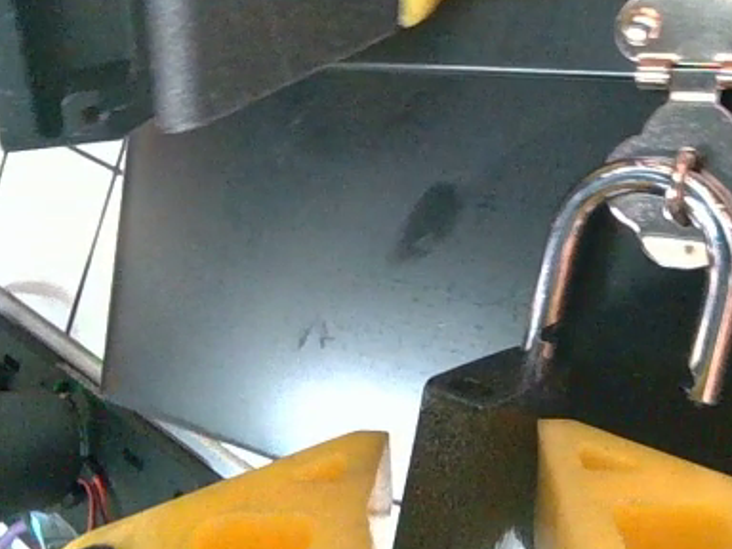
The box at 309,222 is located 57 mm from the end effector's fingertips.
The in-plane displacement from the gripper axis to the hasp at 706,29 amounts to 34 mm right and 46 mm up.
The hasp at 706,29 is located 66 mm from the end effector's fingertips.
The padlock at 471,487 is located 13 mm from the end effector's fingertips.
